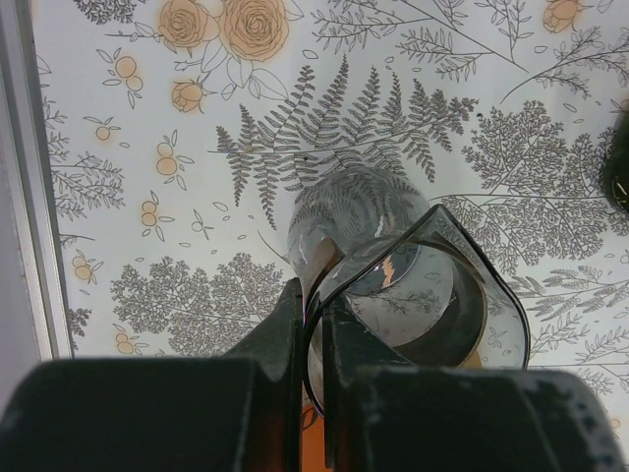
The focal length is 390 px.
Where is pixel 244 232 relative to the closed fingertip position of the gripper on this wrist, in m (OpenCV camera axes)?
(-0.047, -0.023, 0.100)

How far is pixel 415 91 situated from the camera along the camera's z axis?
0.742ft

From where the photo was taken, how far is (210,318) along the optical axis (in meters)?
0.264

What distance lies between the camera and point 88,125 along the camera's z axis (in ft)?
0.768

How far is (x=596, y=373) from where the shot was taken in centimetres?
26.9

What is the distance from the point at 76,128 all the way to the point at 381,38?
19.2 cm

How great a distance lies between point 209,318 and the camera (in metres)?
0.264

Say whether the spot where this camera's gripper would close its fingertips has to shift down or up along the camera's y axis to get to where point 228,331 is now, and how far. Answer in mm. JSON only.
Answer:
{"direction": "down", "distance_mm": 46}

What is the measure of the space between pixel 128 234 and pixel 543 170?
26.7cm

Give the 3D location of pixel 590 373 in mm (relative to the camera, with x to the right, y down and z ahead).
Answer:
(191, 96, 269)

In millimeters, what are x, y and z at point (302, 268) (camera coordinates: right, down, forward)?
(-12, 21, 249)

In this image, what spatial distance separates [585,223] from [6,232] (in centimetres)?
38.3

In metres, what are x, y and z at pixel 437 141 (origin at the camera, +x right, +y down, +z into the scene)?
(0.071, -0.058, 0.233)

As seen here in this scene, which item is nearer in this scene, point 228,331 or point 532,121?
point 532,121

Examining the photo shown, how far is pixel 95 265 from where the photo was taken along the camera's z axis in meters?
0.256

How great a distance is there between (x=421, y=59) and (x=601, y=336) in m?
0.222

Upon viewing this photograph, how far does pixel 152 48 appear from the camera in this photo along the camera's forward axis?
0.731ft

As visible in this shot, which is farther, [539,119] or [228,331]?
[228,331]

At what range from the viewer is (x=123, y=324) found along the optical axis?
266 millimetres

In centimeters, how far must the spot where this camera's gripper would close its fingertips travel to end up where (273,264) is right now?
10.8

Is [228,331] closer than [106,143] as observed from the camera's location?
No

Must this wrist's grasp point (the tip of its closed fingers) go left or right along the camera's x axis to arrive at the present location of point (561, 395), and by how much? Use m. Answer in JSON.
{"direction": "right", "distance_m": 0.022}

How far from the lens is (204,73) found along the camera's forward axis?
0.226 m

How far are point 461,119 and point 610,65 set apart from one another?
8.9 cm

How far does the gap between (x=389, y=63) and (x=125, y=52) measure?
155 mm
